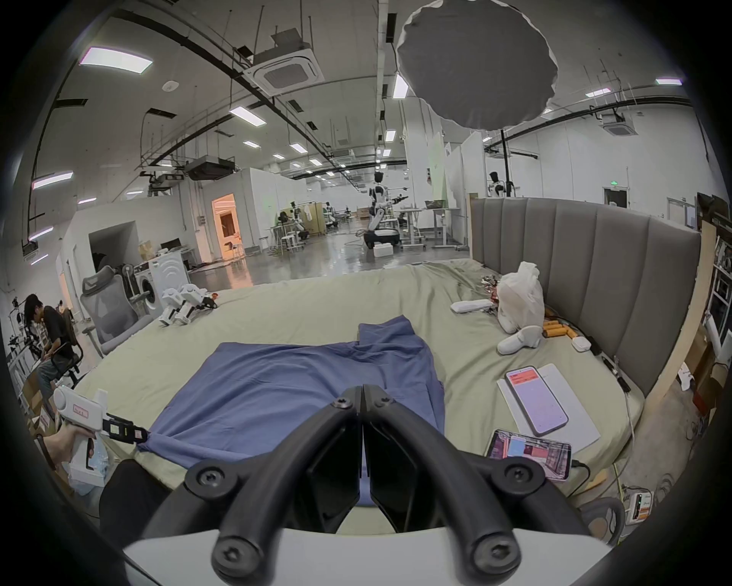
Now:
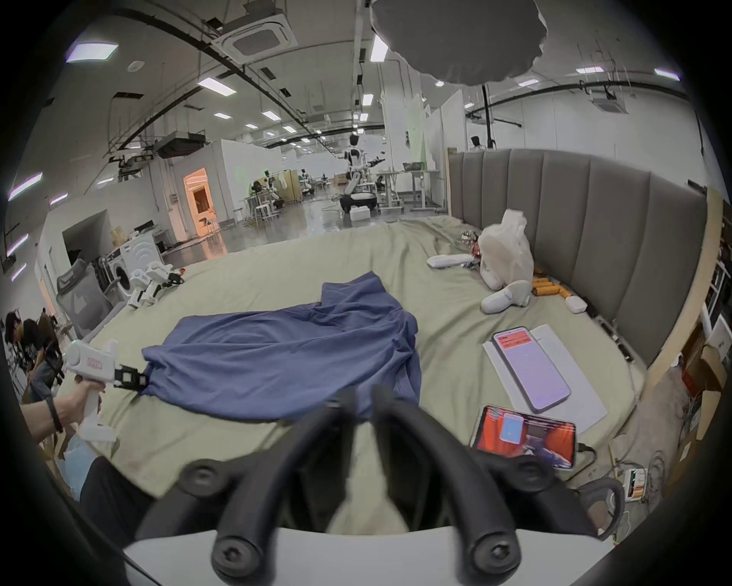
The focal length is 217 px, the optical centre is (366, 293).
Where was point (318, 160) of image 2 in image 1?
[342, 192]
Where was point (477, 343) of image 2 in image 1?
[492, 380]
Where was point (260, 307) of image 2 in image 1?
[300, 341]
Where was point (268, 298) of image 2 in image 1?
[307, 333]
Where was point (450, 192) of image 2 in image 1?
[470, 233]
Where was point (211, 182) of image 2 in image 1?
[238, 208]
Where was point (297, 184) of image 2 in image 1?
[322, 216]
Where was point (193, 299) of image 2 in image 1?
[230, 325]
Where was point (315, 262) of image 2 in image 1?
[348, 302]
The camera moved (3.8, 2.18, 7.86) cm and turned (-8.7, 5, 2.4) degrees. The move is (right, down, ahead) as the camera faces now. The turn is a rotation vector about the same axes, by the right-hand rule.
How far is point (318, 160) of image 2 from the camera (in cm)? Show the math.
In image 1: (342, 192)
Lens distortion: too large to triangulate
Depth by eye ~ 635.1 cm
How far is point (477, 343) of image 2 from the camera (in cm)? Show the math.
In image 1: (492, 380)
Lens distortion: too large to triangulate
Depth by eye ~ 33.5 cm
